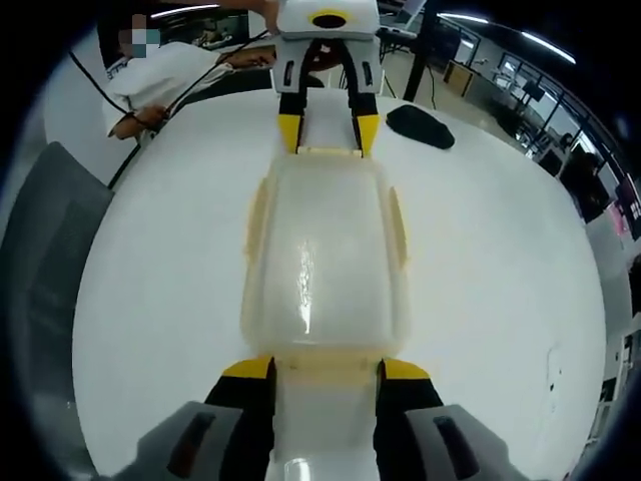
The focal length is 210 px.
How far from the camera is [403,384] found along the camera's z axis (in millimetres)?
73

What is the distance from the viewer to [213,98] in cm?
28.8

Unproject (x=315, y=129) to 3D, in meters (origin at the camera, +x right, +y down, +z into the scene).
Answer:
(-0.008, -0.156, 0.227)

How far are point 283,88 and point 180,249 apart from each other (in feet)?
0.56

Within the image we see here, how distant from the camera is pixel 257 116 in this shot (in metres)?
0.24

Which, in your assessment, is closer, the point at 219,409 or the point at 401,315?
the point at 219,409

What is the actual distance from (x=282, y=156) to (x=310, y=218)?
0.09 m

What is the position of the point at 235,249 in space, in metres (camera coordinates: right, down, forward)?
(-0.067, -0.005, 0.154)

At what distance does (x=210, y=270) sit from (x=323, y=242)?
9.0cm

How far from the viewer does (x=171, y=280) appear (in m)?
0.14

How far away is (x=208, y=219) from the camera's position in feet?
0.54

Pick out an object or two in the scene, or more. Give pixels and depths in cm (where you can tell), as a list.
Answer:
- container (326, 251): 15.8 cm
- person (165, 85)
- grey chair (40, 261)

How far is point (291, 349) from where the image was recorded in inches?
4.82

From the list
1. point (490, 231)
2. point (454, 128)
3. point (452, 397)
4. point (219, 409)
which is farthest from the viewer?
point (454, 128)

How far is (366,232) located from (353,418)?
0.14 meters

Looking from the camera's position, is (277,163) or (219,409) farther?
(277,163)

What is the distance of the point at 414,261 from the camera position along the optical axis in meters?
0.16

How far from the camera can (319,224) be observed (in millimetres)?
168
